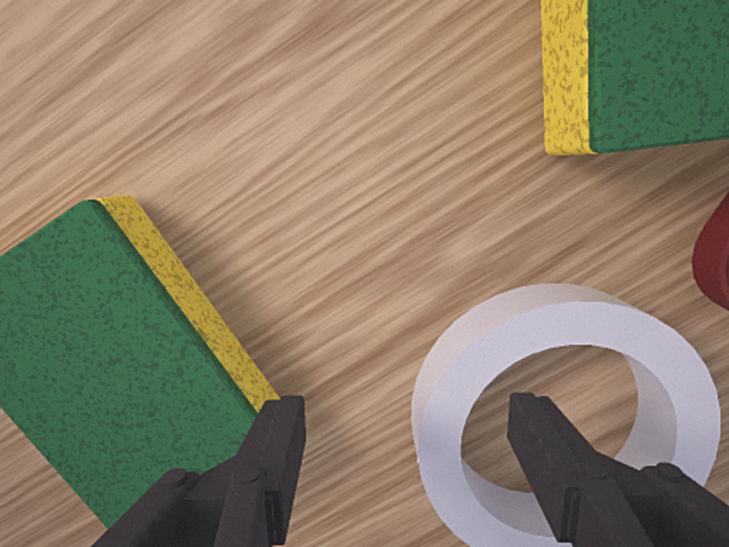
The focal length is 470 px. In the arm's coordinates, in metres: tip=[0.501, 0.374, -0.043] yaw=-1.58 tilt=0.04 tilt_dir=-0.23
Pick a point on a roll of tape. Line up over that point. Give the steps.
Roll of tape: at (524, 329)
Where the gripper would land: (394, 345)
Gap right in the picture ~ 0.041 m
Gap up in the picture ~ 0.014 m
Picture right, in the arm's axes = (cos(yaw), sin(yaw)) = (cos(-1.58), sin(-1.58)) = (-0.009, -1.000)
Picture up, in the arm's axes = (-sin(yaw), cos(yaw)) = (1.000, -0.009)
Move = gap right * picture right + gap up * picture up = 0.041 * (-0.009, -1.000) + 0.014 * (1.000, -0.009) = (0.014, -0.041) m
New position = tip + move = (0.501, 0.374) + (0.014, -0.041) = (0.515, 0.333) m
Distance to move = sqrt(0.014**2 + (-0.041)**2) = 0.043 m
Lined up before the move (within 0.02 m)? 0.043 >= 0.02, so no
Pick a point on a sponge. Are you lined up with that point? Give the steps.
Sponge: at (118, 356)
Where the gripper would land: (394, 345)
Gap right in the picture ~ -0.091 m
Gap up in the picture ~ 0.010 m, after correcting for the viewing angle (in raw pixels, the point is below the landing spot)
Picture right, in the arm's axes = (cos(yaw), sin(yaw)) = (cos(-1.58), sin(-1.58)) = (-0.009, -1.000)
Picture up, in the arm's axes = (-sin(yaw), cos(yaw)) = (1.000, -0.009)
Move = gap right * picture right + gap up * picture up = -0.091 * (-0.009, -1.000) + 0.010 * (1.000, -0.009) = (0.011, 0.091) m
New position = tip + move = (0.501, 0.374) + (0.011, 0.091) = (0.512, 0.465) m
Distance to move = sqrt(0.011**2 + 0.091**2) = 0.092 m
Lined up (within 0.02 m)? 0.092 >= 0.02, so no
